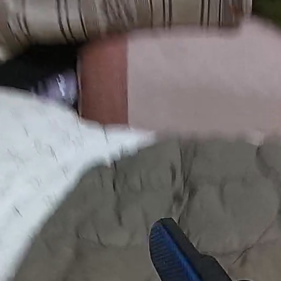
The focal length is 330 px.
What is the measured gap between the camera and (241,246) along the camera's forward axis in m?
0.247

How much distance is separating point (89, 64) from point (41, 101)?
12.5 cm

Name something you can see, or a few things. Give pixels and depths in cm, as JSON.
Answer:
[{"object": "grey quilted garment", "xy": [245, 243], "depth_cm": 24.9}]

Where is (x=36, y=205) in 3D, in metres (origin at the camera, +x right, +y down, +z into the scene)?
(-0.132, 0.086, 0.407)

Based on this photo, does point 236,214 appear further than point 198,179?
No

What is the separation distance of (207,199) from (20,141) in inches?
14.10

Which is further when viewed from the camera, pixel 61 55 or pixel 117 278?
pixel 61 55

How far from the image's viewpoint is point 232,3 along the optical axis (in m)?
0.576

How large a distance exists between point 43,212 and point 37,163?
0.360 ft

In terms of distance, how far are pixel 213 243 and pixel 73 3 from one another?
49.7cm

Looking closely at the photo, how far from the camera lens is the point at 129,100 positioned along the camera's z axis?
62.3 cm

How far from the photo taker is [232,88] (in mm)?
606

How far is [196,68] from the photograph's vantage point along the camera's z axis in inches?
23.92

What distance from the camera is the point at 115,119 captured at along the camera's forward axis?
0.636 meters

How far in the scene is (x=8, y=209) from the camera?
15.33 inches

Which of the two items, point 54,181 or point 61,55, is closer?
point 54,181

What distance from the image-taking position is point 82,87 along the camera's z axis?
0.664 metres

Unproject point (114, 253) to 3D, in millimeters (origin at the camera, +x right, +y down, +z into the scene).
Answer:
(-17, 88, 249)
